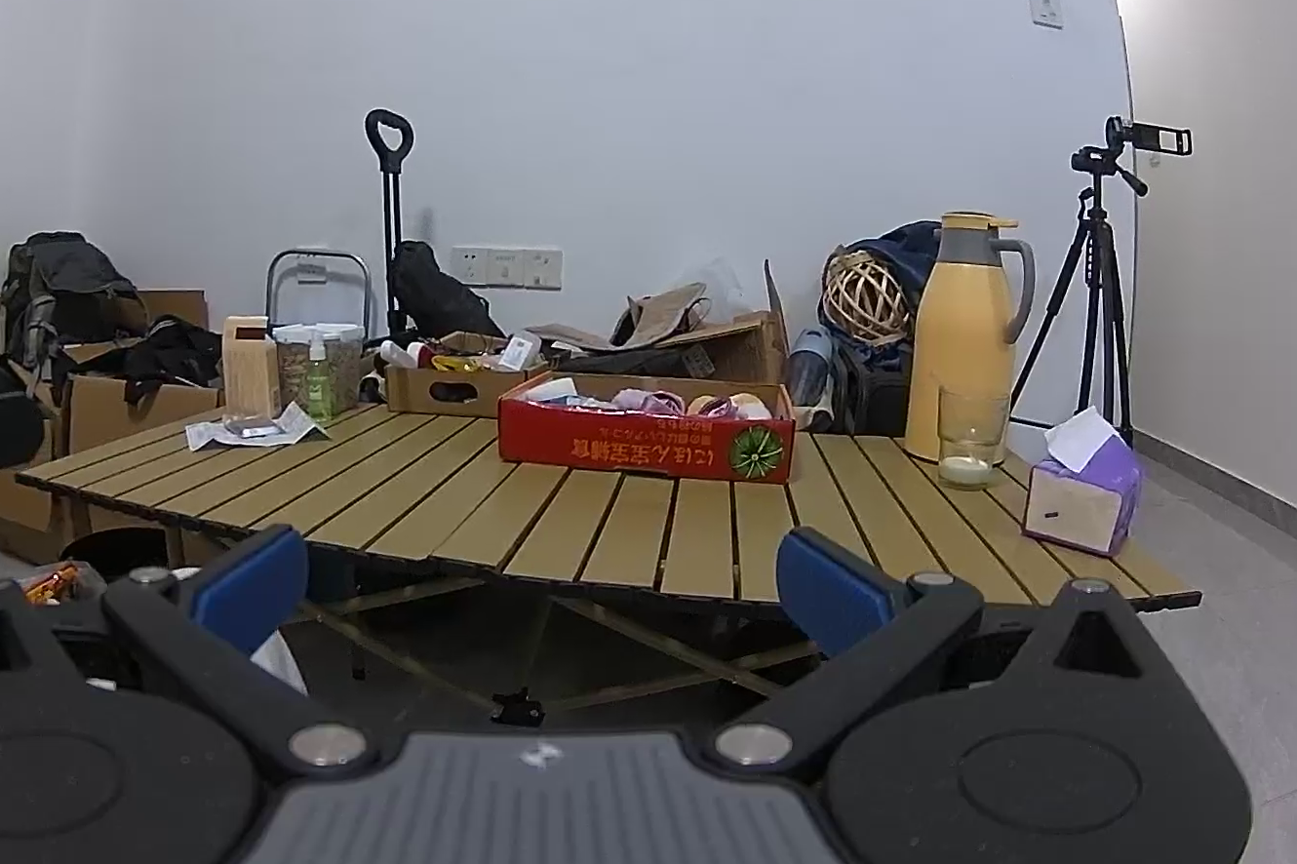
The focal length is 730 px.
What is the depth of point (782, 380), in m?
1.12
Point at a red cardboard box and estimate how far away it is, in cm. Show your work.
Location: (533, 434)
Edges: (499, 414), (793, 436)
Span in the image = sqrt((793 - 499)^2 + (436 - 414)^2) = 295 px
Physical span ≈ 31.5 cm
Depth = focal length * physical span / span in the image = 730 * 31.5 / 295 = 77.9 cm
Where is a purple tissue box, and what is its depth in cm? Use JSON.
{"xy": [1086, 509], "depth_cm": 48.7}
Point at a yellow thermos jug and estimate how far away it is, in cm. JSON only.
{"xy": [967, 324], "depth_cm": 74.5}
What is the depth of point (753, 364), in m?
1.13
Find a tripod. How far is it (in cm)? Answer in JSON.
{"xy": [1103, 161], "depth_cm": 101.0}
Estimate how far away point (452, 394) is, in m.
1.02
